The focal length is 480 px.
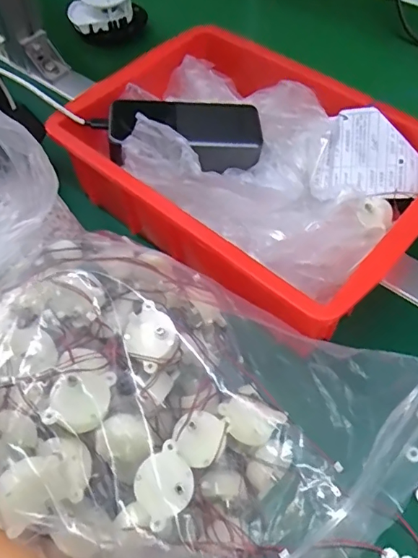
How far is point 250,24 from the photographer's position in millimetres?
857

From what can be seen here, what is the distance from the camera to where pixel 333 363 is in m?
0.332

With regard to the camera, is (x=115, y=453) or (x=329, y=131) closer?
(x=115, y=453)

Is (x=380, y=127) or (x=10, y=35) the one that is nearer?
(x=380, y=127)

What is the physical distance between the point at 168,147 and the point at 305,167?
5.13 inches

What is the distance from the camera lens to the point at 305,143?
0.415m

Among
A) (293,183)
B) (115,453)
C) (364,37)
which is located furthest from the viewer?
(364,37)

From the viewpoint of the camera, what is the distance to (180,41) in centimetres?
44.3

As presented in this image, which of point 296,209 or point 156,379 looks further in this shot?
point 296,209

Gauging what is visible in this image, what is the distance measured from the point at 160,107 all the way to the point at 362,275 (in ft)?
0.723

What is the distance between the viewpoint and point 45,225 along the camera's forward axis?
387 millimetres

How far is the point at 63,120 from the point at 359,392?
1.043 feet

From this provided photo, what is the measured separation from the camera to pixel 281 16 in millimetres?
826

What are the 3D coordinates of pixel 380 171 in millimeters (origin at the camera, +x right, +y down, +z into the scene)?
(142, -89, 400)

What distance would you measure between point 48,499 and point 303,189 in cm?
28.8

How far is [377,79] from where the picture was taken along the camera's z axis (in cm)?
86.6

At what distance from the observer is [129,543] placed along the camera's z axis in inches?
10.55

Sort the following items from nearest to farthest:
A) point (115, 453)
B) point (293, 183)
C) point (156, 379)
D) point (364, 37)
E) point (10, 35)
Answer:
point (115, 453) → point (156, 379) → point (293, 183) → point (10, 35) → point (364, 37)

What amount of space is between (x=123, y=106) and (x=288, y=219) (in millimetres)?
169

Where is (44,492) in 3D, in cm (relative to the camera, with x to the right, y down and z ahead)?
(-8.2, 10.7, 24.4)

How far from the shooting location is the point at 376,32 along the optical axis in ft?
2.636

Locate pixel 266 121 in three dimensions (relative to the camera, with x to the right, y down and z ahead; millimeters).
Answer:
(52, -143, 435)

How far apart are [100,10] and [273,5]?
351 mm
